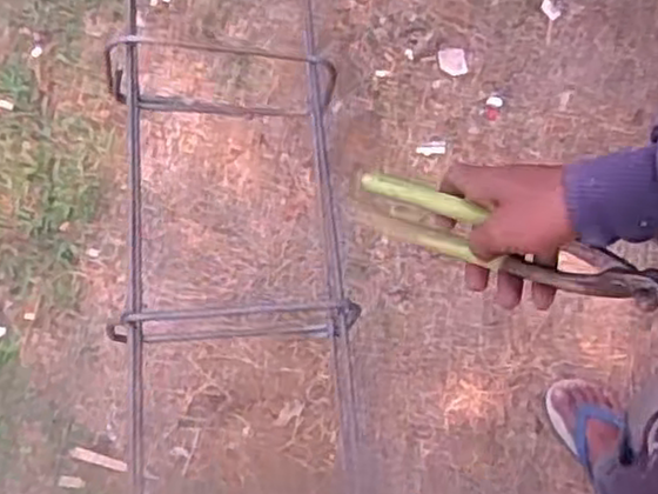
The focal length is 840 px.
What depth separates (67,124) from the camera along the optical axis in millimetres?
1561

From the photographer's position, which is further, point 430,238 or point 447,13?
point 447,13

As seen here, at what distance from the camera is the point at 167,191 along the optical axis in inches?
58.27

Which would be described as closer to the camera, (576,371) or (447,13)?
(576,371)

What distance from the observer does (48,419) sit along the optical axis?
1430 millimetres

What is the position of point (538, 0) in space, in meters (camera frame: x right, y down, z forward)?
(0.392, -0.460, 1.537)

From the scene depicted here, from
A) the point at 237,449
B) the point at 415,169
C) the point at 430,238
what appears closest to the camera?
the point at 430,238

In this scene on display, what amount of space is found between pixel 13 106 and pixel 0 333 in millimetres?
422

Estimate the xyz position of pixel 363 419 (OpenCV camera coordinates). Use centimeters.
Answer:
(5.7, 27.9, 136.1)

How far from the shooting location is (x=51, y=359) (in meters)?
1.454

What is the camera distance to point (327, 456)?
4.402ft

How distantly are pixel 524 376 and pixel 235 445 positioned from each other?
18.90 inches

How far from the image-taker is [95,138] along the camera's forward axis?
1536mm

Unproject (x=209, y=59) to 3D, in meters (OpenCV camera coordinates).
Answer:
(-0.211, -0.333, 1.499)

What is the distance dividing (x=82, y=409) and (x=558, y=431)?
783mm

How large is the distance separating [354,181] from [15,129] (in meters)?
0.635

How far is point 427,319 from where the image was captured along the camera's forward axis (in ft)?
4.617

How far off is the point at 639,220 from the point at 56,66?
4.447 feet

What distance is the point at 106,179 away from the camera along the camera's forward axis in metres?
1.501

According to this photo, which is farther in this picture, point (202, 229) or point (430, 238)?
point (202, 229)

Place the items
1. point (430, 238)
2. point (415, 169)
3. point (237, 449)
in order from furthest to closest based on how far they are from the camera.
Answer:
point (415, 169)
point (237, 449)
point (430, 238)

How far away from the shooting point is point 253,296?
1.390 meters

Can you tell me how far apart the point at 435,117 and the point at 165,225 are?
513 mm
